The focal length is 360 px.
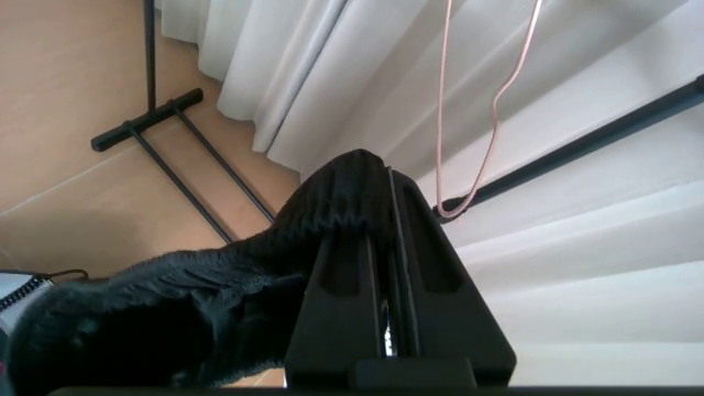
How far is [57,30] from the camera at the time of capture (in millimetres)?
1216

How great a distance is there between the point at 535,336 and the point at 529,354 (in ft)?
0.33

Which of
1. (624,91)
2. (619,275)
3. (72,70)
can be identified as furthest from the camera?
(72,70)

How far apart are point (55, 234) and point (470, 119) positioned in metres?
1.15

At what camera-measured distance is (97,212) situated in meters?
1.07

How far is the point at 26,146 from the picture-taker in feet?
3.43

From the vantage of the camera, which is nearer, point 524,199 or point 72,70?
point 524,199

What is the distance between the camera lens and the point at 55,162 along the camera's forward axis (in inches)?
41.93

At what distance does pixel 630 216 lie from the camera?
0.64 metres

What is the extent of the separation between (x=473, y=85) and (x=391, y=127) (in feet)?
0.83

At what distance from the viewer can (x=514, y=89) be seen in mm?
639

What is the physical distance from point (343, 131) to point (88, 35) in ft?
3.32

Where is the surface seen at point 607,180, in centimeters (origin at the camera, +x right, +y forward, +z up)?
(45.4, 62.9, 3.4)

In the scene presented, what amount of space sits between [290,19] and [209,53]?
1.511ft

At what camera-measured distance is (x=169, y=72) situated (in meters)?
1.34

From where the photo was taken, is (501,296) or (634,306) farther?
(501,296)

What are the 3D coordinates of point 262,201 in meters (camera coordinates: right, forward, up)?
(-0.328, 1.318, -0.007)

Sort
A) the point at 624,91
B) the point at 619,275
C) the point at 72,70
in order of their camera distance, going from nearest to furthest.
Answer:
the point at 624,91 < the point at 619,275 < the point at 72,70

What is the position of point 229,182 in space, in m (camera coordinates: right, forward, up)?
(-0.443, 1.294, 0.065)

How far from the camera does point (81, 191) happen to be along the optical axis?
1071 millimetres

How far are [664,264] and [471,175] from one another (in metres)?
0.39

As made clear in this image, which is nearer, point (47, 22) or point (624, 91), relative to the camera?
point (624, 91)

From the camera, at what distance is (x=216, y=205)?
4.081 ft
